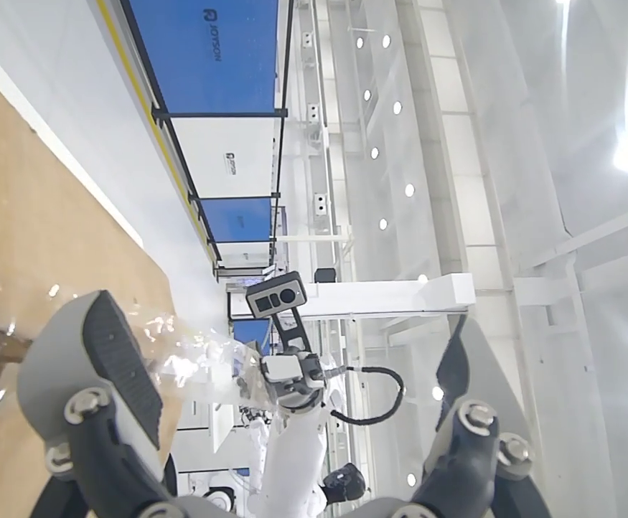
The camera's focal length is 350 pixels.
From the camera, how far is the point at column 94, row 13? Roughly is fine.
1.9 metres, roughly.
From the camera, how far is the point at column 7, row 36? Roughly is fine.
1.2 metres, roughly.
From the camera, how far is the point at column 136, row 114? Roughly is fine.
2.6 metres, roughly.
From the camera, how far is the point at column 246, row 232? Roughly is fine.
5.3 metres, roughly.
